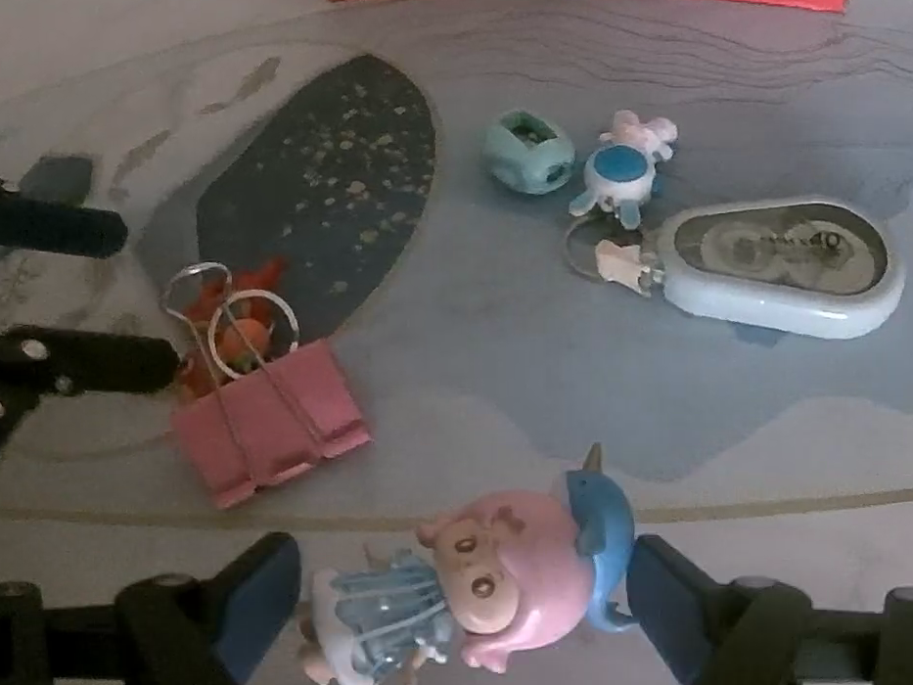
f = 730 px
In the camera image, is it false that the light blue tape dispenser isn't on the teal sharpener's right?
yes
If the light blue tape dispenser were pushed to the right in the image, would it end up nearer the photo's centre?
no
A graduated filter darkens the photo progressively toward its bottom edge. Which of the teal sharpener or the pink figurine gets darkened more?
the pink figurine
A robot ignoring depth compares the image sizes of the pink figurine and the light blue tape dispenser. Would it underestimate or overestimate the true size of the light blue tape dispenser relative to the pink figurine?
underestimate
